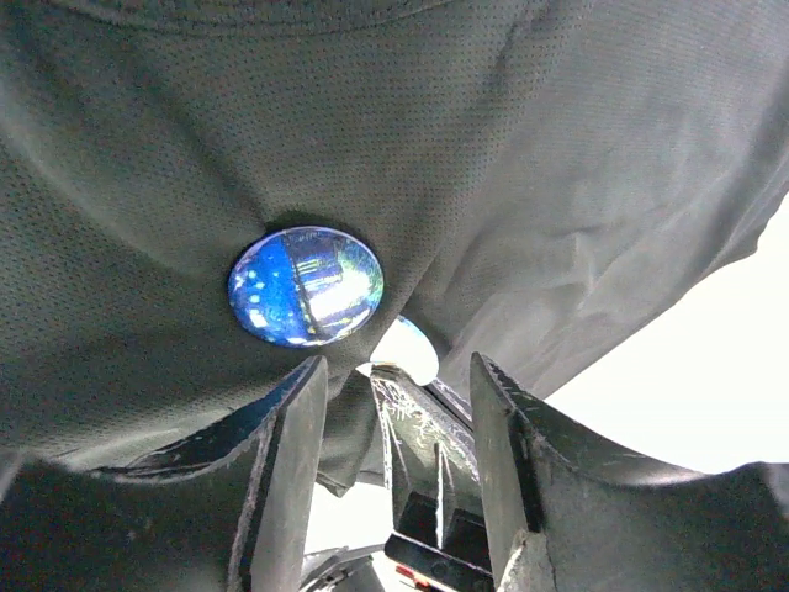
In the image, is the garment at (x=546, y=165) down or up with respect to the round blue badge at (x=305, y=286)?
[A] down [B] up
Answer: B
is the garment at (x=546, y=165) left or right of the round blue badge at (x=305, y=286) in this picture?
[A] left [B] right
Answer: B
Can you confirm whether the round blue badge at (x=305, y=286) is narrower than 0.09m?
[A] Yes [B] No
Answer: A
